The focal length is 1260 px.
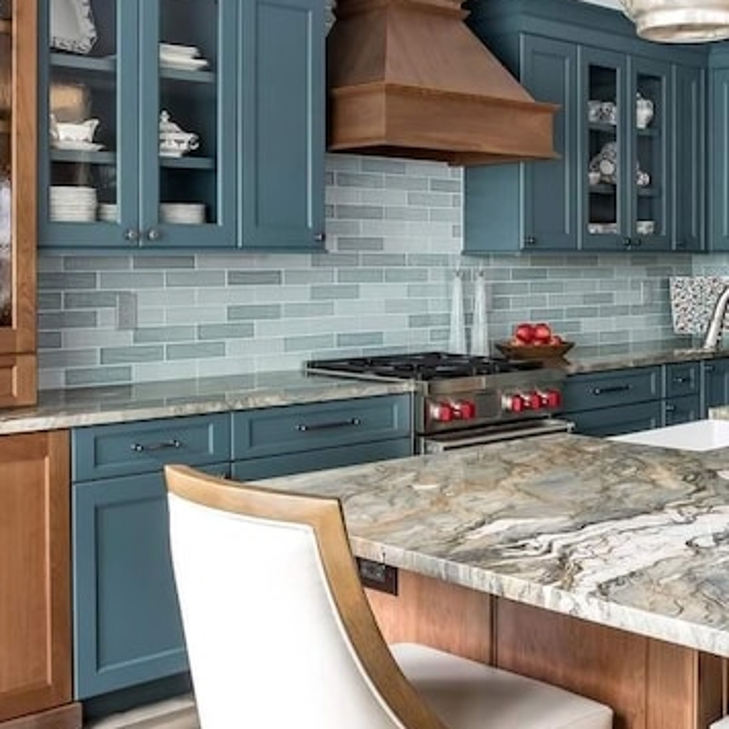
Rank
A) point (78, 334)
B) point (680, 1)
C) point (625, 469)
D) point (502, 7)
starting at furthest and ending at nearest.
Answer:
point (502, 7) → point (78, 334) → point (625, 469) → point (680, 1)

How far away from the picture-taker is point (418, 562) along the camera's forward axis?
191cm

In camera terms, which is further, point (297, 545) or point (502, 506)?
point (502, 506)

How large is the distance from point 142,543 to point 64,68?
1.43 metres

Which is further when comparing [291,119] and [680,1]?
[291,119]

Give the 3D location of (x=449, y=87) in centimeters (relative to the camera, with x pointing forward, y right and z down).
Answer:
(466, 31, -102)

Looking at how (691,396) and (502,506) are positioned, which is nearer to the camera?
(502,506)

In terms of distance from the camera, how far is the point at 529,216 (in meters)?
5.27

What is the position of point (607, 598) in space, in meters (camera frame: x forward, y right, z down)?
(1.66, 0.32, 0.31)

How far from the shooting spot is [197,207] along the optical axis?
419 cm

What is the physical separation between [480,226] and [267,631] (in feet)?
12.9

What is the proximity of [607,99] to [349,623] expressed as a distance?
4.42m

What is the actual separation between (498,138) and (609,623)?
3423mm

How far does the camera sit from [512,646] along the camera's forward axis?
2.15 meters

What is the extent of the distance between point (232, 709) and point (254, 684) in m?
0.10

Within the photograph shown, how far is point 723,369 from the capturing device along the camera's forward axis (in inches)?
236

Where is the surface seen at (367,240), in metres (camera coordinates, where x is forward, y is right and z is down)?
(5.13, 0.01, -0.50)

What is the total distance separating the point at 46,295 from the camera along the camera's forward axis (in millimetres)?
4194

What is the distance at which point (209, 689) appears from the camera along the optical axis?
1.85 metres

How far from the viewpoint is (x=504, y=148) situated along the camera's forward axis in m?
4.86

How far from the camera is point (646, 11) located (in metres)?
2.06

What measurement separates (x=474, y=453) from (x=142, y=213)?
1.62 m

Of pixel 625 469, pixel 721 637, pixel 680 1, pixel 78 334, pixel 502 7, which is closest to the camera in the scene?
pixel 721 637
